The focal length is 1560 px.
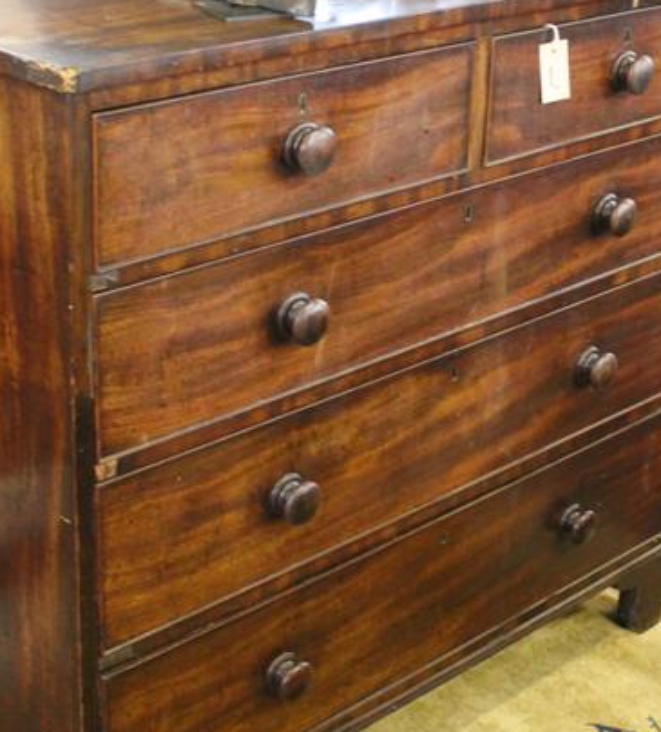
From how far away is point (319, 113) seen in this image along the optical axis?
1797 mm

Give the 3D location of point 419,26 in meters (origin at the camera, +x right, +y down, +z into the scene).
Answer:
(0.10, -0.40, 1.86)

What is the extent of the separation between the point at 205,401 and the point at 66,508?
21 cm

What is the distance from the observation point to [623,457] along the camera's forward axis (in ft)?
8.43

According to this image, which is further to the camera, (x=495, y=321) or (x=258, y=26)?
(x=495, y=321)

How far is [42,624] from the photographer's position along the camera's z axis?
1862 mm

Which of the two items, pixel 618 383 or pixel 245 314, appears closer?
pixel 245 314

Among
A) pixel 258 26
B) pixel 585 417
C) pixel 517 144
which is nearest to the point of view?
pixel 258 26

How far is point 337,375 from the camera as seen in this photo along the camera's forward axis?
1978 millimetres

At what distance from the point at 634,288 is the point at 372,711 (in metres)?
0.76

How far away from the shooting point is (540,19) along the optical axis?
2029 millimetres

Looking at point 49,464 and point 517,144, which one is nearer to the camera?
point 49,464

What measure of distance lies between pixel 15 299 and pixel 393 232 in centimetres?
50

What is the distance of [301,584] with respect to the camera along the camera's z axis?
2.07 meters

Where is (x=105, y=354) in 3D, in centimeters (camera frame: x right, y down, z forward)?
(-24, -1, 168)

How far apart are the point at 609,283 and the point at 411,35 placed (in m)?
0.65

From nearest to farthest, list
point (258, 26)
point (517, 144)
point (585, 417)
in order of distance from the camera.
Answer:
1. point (258, 26)
2. point (517, 144)
3. point (585, 417)

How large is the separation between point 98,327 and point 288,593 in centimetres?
56

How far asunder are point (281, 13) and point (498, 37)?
1.06ft

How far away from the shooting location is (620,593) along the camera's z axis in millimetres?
2791

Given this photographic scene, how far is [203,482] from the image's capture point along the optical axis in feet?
6.12

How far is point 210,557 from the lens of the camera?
192cm

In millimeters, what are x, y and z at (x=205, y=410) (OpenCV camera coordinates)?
(-147, 52, 1824)
